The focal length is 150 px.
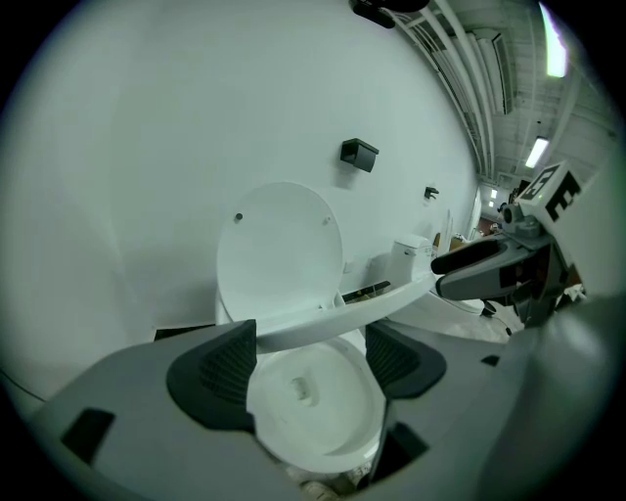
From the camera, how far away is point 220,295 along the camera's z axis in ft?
1.032

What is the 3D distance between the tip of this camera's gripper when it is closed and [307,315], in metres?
0.367

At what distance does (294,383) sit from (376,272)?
1.074m

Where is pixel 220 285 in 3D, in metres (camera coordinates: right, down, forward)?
(-0.215, 0.087, 0.309)

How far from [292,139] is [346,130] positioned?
0.310 metres

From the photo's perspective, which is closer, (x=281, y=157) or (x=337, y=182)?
(x=281, y=157)

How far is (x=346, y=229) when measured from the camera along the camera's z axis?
88.5 cm

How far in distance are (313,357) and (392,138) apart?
1.300 metres

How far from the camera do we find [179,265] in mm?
513

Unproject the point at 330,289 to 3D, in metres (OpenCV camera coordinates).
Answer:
(0.062, 0.137, 0.479)

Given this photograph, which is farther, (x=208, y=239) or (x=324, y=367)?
(x=208, y=239)

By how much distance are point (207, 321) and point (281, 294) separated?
2.015 ft

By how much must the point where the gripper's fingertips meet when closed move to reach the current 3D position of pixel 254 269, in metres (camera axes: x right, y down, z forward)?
(-0.152, 0.000, 0.245)

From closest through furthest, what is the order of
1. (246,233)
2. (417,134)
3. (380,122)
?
1. (246,233)
2. (380,122)
3. (417,134)

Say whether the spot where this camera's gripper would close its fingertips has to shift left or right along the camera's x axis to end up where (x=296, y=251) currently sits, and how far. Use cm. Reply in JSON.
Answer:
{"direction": "left", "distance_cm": 5.0}

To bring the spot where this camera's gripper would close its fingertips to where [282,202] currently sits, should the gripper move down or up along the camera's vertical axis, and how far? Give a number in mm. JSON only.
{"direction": "up", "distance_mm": 172}

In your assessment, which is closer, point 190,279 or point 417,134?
point 190,279

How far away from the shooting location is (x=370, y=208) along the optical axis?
0.915m

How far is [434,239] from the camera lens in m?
1.797

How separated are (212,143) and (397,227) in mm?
1354

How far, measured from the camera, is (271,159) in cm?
54.6

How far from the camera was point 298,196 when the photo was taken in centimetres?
37.8

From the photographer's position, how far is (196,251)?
21.04 inches

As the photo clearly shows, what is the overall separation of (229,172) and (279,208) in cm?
33.6

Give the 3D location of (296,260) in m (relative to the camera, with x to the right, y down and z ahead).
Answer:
(-0.042, 0.035, 0.414)

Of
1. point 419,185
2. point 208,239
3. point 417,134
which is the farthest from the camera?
point 419,185

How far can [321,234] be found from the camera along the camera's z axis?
0.434 m
